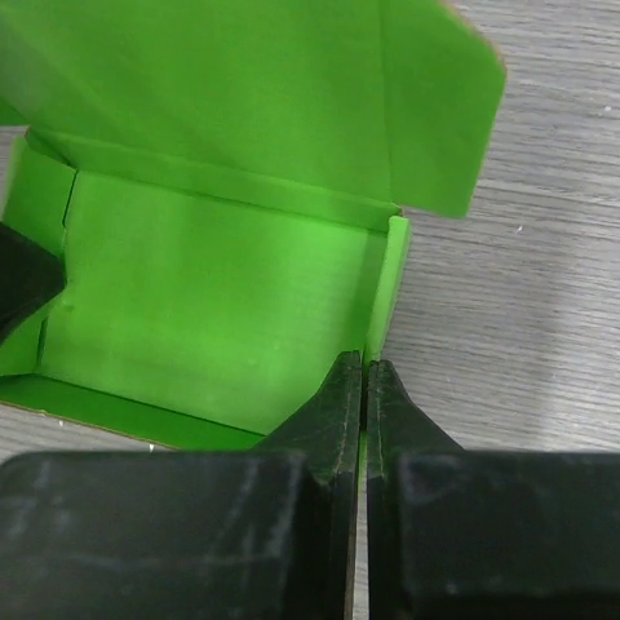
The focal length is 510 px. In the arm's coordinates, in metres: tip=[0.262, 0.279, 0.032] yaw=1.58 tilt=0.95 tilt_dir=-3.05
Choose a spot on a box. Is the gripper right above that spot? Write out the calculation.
Box: at (218, 162)
Spot straight below the gripper: (371, 368)
Error right in the picture ≈ -0.041 m
Error up in the picture ≈ 0.060 m
Picture right, in the arm's axes = (cos(yaw), sin(yaw)) = (cos(1.58), sin(1.58)) = (-0.009, 1.000)
Picture up, in the arm's axes = (-sin(yaw), cos(yaw)) = (-1.000, -0.009)
Move = error right · picture right + error up · picture up = -0.041 · (-0.009, 1.000) + 0.060 · (-1.000, -0.009) = (-0.060, -0.042) m
Goal = tip + move = (0.262, 0.279) + (-0.060, -0.042) = (0.202, 0.237) m
Distance to move = √((-0.060)² + (-0.042)²) = 0.073 m
Lined up (within 0.02 m)? 0.073 ≥ 0.02, so no
